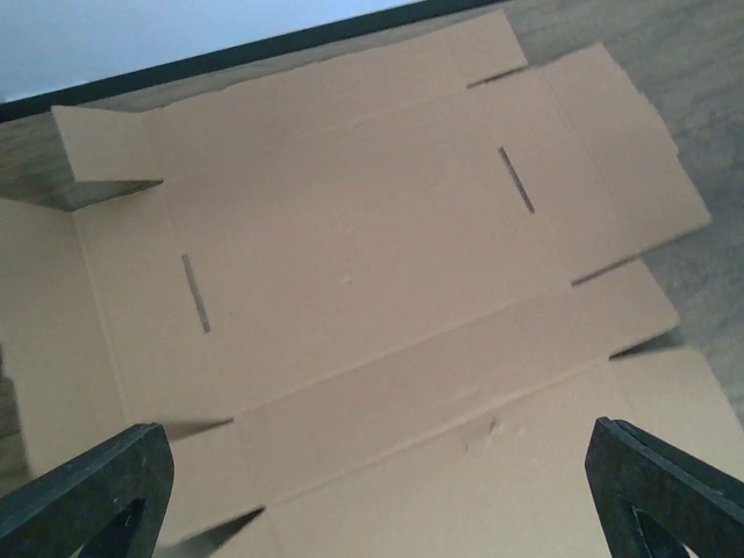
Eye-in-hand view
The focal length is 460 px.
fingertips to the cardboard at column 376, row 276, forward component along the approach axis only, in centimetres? 23.2 cm
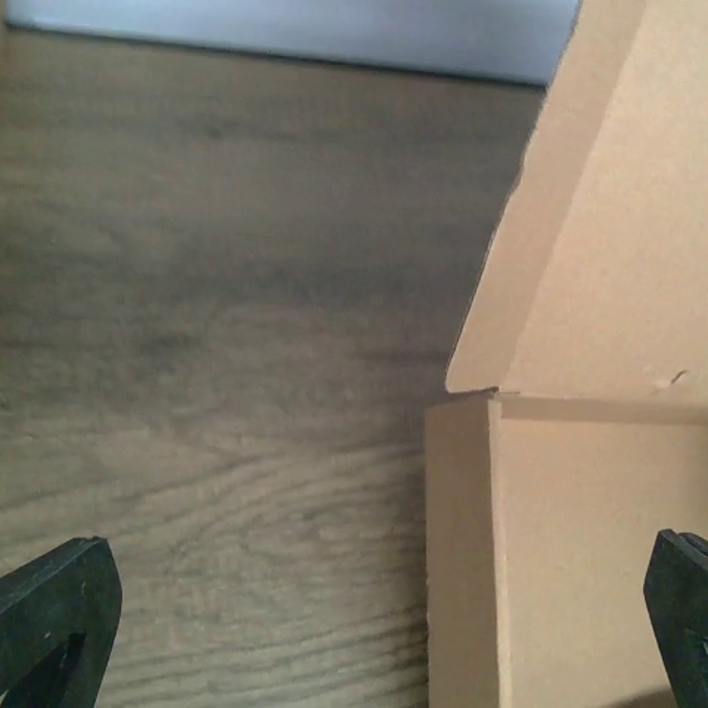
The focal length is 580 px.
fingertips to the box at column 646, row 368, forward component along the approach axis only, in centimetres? 18.6 cm
